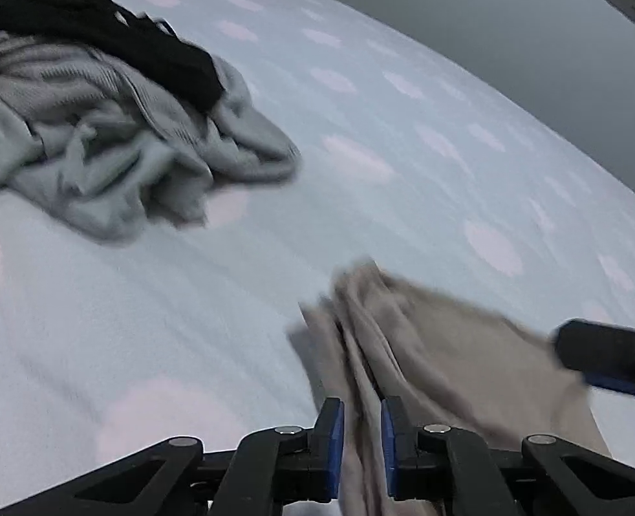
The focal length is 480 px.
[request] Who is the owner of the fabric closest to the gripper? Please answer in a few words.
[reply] The photo cannot tell.
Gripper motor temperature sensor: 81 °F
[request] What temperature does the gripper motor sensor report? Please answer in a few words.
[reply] 81 °F
[request] How far apart are the spot at pixel (436,129) and the dotted bedsheet seen at (429,134) in real space, point to point, in cm? Leave out the unit.
[reply] 3.1
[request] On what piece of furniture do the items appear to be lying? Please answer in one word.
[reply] Bed
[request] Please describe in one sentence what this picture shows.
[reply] A gripper with two dark jaws is positioned near a crumpled brownish cloth on a pale blue, spotted fabric surface, with grey and black fabric heaped farther away.
